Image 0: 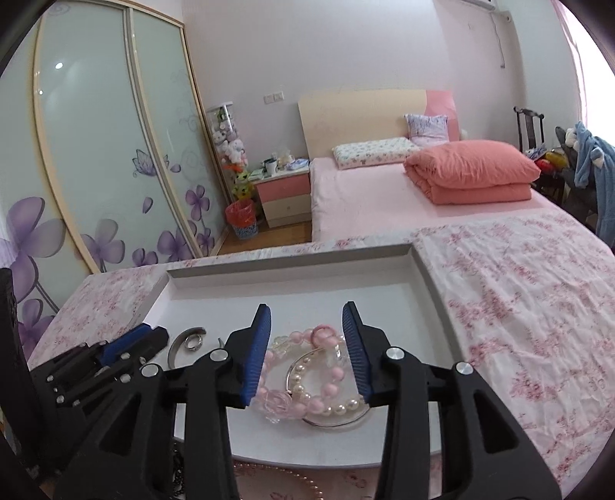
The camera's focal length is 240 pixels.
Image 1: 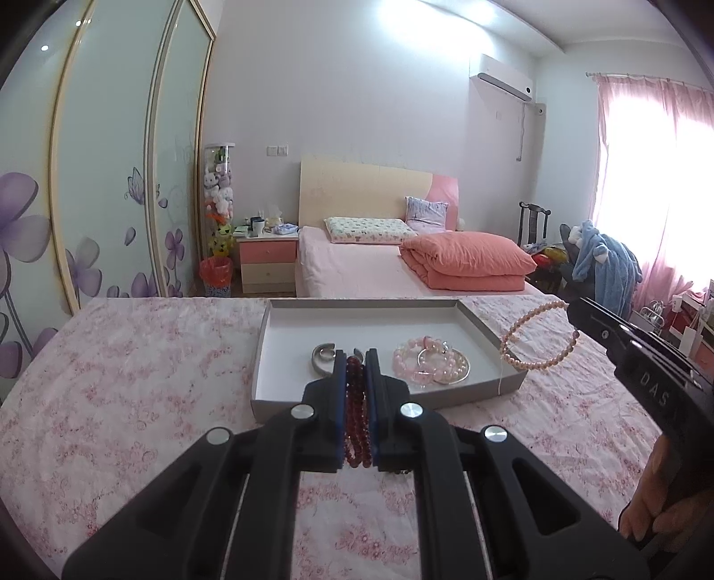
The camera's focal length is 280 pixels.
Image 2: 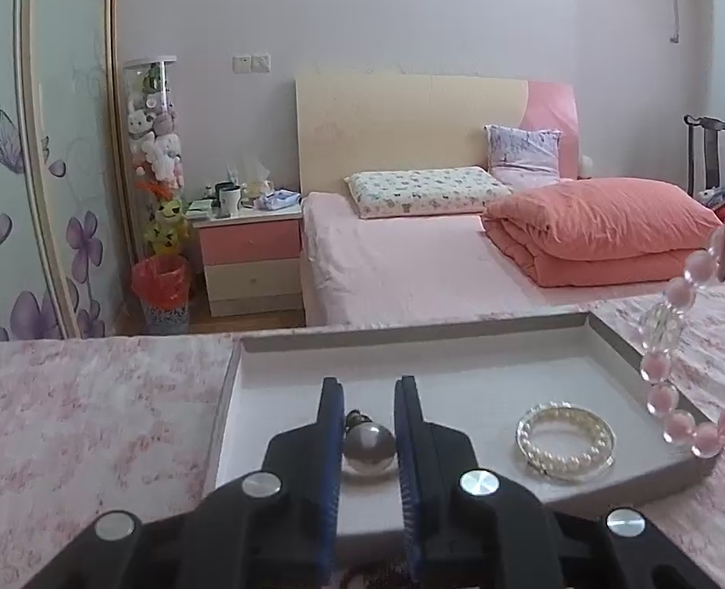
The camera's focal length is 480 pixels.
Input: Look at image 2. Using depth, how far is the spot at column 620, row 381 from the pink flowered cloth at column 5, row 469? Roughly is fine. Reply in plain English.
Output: It comes to 0.5 m.
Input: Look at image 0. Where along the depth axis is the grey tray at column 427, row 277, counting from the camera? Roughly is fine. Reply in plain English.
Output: 0.2 m, roughly.
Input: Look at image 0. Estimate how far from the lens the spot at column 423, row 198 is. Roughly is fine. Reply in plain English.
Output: Roughly 1.1 m from the viewpoint.
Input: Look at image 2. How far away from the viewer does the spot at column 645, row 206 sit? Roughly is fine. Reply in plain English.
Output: About 1.2 m.
